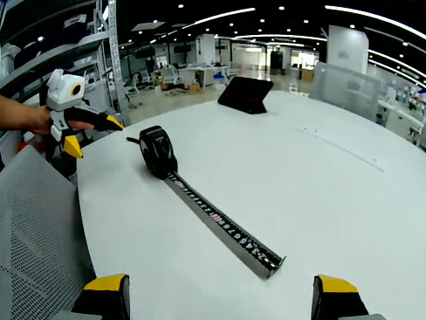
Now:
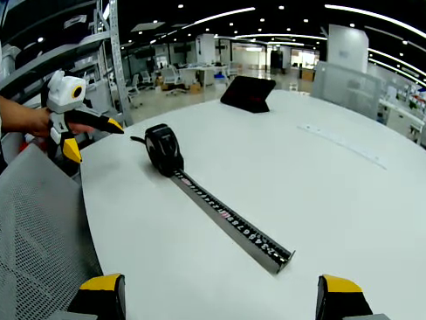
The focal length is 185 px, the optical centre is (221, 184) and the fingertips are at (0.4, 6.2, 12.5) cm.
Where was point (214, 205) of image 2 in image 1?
[206, 208]
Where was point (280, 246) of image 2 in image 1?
[270, 251]
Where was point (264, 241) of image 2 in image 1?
[254, 246]
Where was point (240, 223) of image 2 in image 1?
[231, 227]
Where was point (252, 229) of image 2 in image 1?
[243, 233]
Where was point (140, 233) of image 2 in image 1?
[132, 235]
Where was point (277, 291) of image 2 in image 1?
[268, 295]
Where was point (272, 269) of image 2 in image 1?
[263, 275]
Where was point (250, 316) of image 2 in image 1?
[239, 319]
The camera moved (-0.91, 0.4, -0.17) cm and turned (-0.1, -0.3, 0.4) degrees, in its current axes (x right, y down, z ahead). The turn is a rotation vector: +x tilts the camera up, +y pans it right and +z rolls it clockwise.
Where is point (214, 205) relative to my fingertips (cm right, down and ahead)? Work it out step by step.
In image 1: (206, 208)
Lens distortion: small
With the camera's turn undone = (206, 208) rotated by (0.1, 0.3, -0.4) degrees = (207, 208)
Disparity in x = 207 - 214 = -7 px, too small to triangulate
Estimated depth: about 25.2 cm
Right of the camera: about -1.0 cm
Down from the camera: about 2.7 cm
From the fingertips = (right, down, depth) - fingertips = (-1.0, 2.7, 25.2) - (0.4, 6.2, 12.5) = (-1.4, -3.5, 12.7) cm
Between the fingers? no
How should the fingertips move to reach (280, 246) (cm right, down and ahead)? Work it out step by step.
In image 1: (270, 251)
Lens distortion: small
With the camera's turn undone = (270, 251) rotated by (0.1, 0.3, -0.4) degrees = (271, 250)
Disparity in x = 271 - 280 = -9 px, too small to triangulate
Estimated depth: about 19.2 cm
Right of the camera: about 6.5 cm
Down from the camera: about 6.9 cm
From the fingertips = (right, down, depth) - fingertips = (6.5, 6.9, 19.2) - (0.4, 6.2, 12.5) = (6.1, 0.7, 6.7) cm
Between the fingers? no
